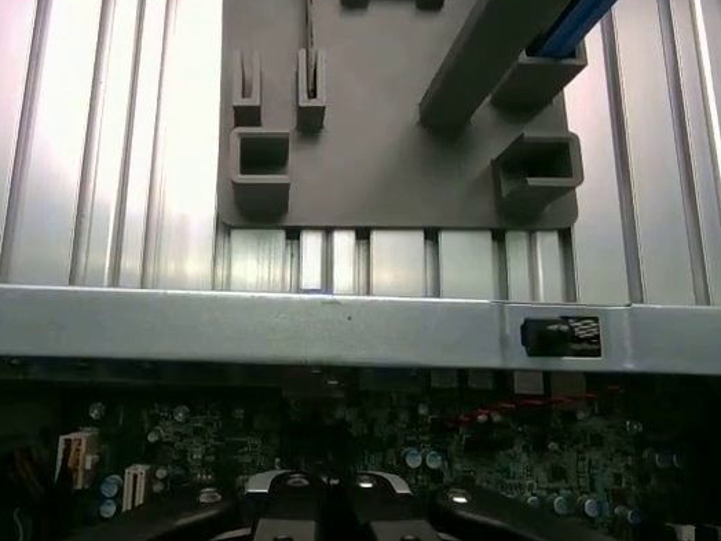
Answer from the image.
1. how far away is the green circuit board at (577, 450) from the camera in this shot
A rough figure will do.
approximately 273 millimetres
